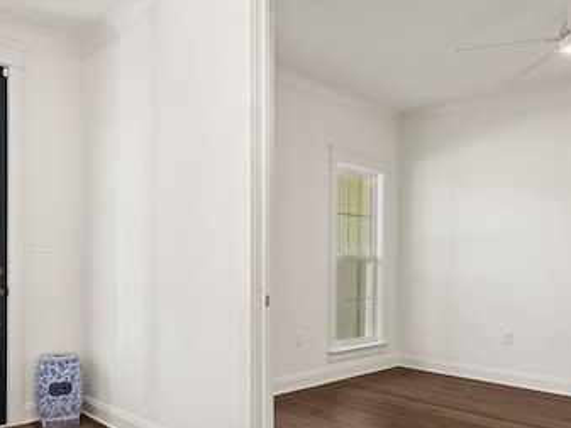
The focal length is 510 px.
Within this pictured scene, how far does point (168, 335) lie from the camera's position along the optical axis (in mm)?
2905

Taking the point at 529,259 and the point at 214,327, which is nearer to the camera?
the point at 214,327

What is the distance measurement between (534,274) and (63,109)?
4.34 metres

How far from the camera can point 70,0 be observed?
3214 mm

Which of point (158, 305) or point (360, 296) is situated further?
point (360, 296)

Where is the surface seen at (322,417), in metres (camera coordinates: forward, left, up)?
(3.75, -0.26, -1.51)

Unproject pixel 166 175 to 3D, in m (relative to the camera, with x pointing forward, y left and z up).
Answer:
(2.99, 0.71, 0.23)

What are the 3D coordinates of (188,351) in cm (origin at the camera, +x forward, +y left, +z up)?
(277, 55, -77)

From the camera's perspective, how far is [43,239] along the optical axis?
3.42m

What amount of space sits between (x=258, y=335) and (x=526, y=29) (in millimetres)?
3002

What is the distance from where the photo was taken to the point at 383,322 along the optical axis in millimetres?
5632

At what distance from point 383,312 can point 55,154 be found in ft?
12.2

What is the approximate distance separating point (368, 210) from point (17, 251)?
3648 mm

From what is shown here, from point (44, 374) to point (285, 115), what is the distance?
114 inches

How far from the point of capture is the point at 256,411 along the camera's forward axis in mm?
2389

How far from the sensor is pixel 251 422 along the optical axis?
2374 mm

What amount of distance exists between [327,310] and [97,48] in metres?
3.02

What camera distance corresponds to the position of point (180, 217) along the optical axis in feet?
9.47

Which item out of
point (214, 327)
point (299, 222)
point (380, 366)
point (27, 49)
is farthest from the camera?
point (380, 366)

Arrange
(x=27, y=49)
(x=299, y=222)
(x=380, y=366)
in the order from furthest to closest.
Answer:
(x=380, y=366) → (x=299, y=222) → (x=27, y=49)

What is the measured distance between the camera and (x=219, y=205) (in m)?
2.67

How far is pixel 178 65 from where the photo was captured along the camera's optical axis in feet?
9.70
